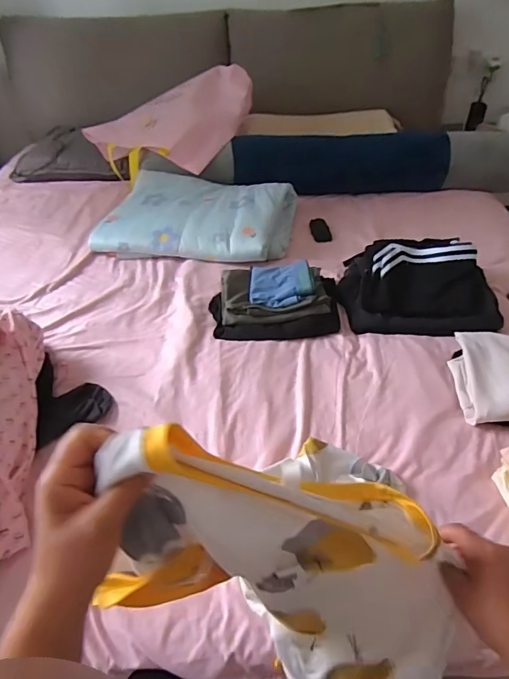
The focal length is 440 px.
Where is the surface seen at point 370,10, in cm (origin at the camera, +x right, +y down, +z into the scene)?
(44.5, -124.9, 172.3)

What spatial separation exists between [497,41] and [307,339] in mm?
1859

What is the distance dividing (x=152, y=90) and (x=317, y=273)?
1848 mm

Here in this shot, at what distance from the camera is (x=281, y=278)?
101.2cm

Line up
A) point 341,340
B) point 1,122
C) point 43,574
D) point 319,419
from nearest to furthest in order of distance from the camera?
1. point 43,574
2. point 319,419
3. point 341,340
4. point 1,122

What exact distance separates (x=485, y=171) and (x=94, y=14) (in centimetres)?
184.8

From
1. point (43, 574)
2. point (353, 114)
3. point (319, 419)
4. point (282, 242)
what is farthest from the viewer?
point (353, 114)

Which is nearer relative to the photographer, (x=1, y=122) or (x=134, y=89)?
(x=1, y=122)

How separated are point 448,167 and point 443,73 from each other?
2.203 ft

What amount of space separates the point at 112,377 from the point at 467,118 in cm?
188.8

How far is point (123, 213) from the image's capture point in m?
1.312

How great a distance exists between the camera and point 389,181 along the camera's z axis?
1.489 m

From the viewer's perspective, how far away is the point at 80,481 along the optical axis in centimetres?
30.3

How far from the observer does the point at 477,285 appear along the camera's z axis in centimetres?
94.0

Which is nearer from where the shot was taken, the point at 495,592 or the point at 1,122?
the point at 495,592

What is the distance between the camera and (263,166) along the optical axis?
57.95 inches

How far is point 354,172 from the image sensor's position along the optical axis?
150.3 cm

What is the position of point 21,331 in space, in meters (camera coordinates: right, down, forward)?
(-0.436, -0.013, 0.853)

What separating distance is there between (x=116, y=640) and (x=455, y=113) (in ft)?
7.206

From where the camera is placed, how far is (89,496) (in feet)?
0.994

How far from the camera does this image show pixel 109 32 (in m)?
2.097

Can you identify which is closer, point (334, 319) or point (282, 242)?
point (334, 319)

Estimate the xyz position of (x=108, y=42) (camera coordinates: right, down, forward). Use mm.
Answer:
(-662, -1353, 2114)
